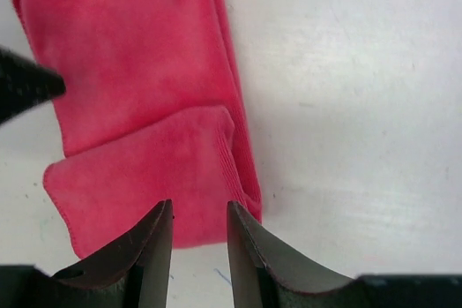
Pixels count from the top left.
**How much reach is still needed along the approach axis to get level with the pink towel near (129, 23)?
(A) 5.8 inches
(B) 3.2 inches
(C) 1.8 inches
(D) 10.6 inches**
(A)

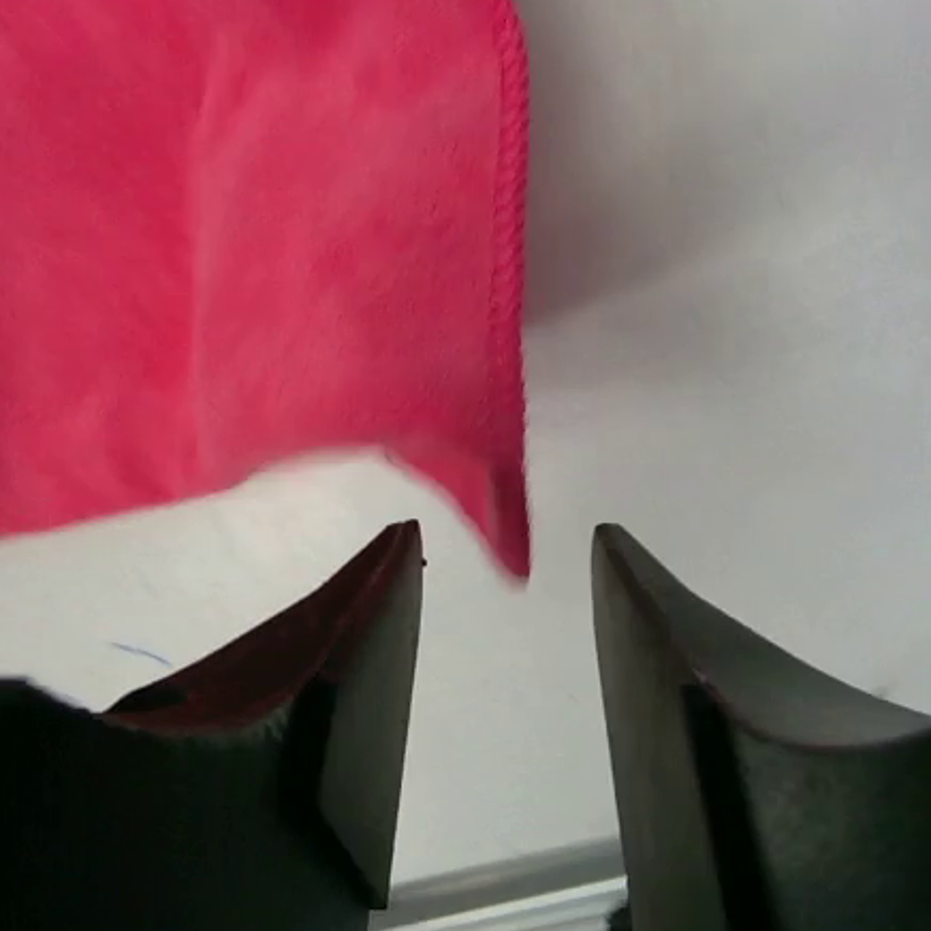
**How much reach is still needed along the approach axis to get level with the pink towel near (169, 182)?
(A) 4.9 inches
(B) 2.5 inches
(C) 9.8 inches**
(A)

